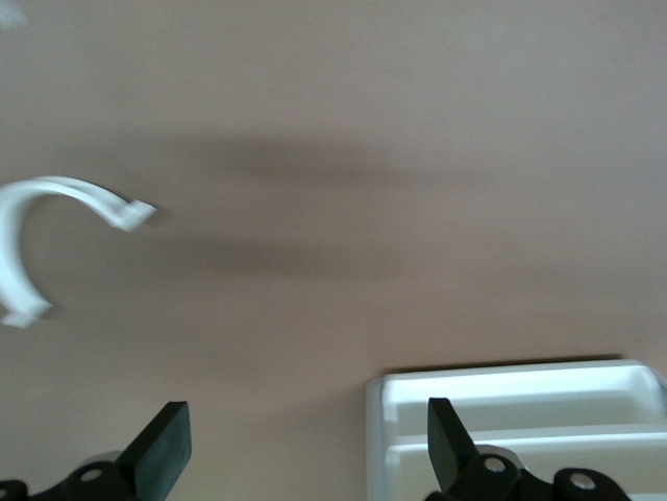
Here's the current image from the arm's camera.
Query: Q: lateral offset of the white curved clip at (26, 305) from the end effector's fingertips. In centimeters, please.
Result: 31.3 left
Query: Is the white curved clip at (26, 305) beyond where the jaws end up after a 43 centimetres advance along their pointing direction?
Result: no
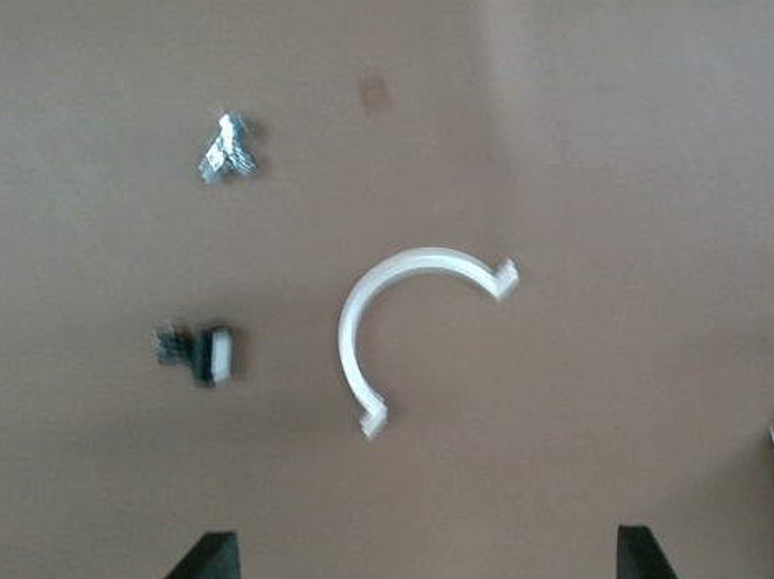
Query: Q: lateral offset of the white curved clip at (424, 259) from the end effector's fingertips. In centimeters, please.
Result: 3.2 left
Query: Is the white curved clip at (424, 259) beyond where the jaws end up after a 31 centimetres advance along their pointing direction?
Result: yes
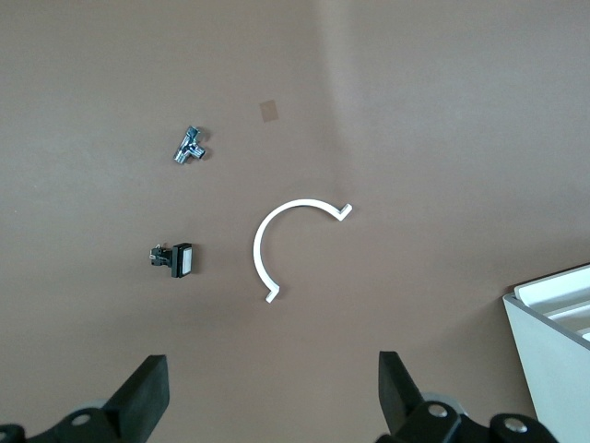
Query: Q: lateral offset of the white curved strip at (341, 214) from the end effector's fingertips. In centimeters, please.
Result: 7.7 right
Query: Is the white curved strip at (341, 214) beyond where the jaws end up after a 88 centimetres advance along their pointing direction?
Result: no
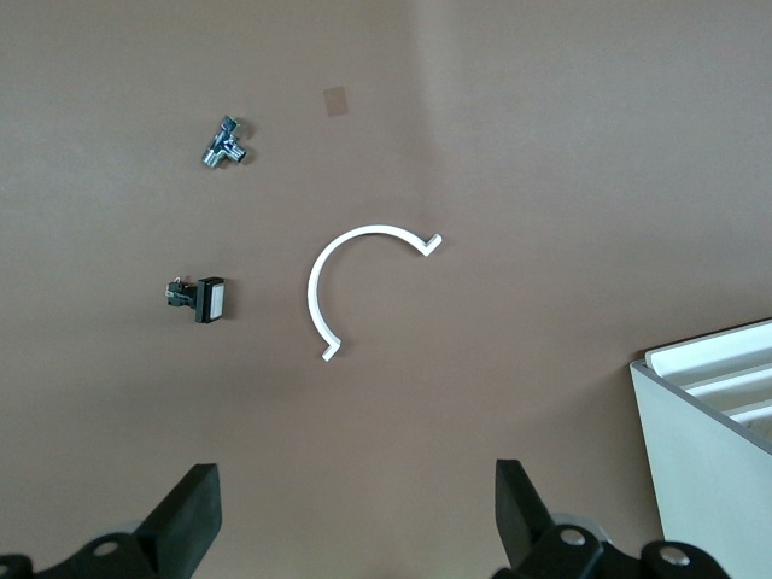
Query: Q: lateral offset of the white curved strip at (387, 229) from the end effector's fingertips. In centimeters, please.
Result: 0.7 right
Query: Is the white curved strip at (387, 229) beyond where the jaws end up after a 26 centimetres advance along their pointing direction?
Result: yes
